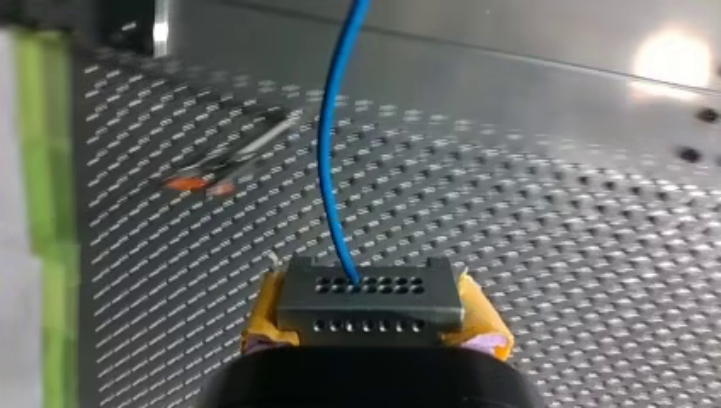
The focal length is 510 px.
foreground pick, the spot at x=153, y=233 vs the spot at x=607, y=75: spot at x=607, y=75
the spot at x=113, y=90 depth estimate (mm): 433
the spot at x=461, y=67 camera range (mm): 380
